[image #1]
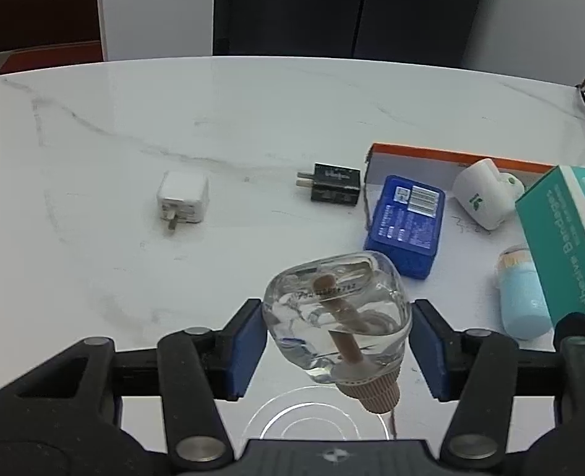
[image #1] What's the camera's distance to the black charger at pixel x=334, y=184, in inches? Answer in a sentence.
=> The black charger at pixel x=334, y=184 sits 16.6 in from the camera.
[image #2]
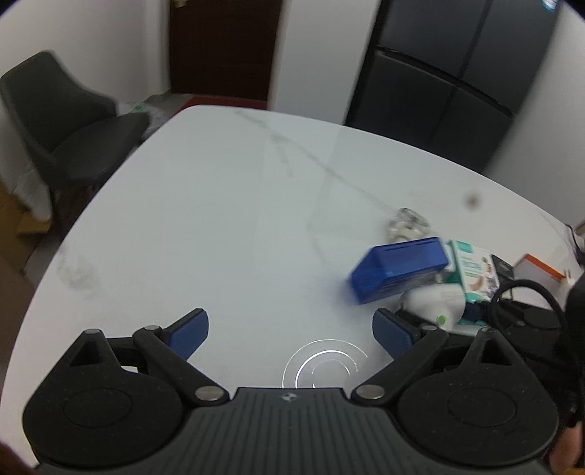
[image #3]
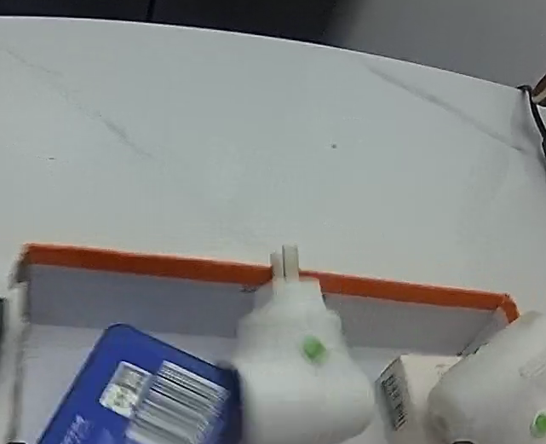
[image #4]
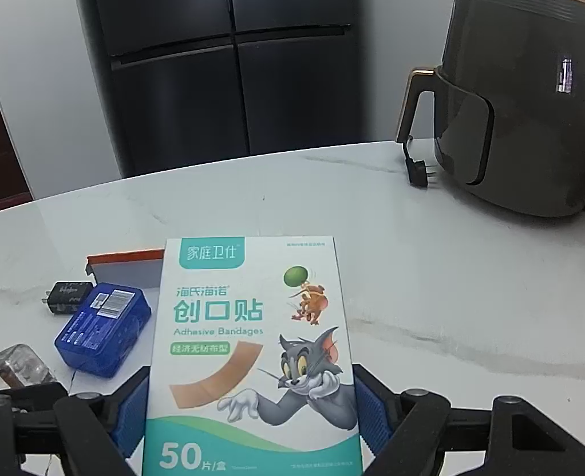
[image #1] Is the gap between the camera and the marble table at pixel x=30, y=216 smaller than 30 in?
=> yes
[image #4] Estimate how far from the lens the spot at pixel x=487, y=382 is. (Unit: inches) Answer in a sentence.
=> The depth at the spot at pixel x=487, y=382 is 12.8 in.
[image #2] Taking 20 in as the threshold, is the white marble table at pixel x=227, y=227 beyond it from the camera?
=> no
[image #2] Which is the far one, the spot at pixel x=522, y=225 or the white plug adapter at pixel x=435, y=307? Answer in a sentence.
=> From the camera's viewpoint, the farther of the spot at pixel x=522, y=225 and the white plug adapter at pixel x=435, y=307 is the spot at pixel x=522, y=225.
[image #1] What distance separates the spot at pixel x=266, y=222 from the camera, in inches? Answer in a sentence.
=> The spot at pixel x=266, y=222 has a depth from the camera of 16.2 in.
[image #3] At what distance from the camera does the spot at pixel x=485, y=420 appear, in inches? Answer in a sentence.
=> The range from the camera to the spot at pixel x=485, y=420 is 8.9 in.
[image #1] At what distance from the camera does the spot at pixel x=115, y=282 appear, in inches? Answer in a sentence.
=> The camera sees the spot at pixel x=115, y=282 at a depth of 14.0 in.
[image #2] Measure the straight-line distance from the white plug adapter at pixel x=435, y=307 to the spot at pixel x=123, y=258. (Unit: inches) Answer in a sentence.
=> In the real scene, the white plug adapter at pixel x=435, y=307 and the spot at pixel x=123, y=258 are separated by 12.7 in, point to point.
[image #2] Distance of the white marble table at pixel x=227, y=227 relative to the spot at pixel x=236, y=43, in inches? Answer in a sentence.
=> The straight-line distance between the spot at pixel x=236, y=43 and the white marble table at pixel x=227, y=227 is 78.0 in.
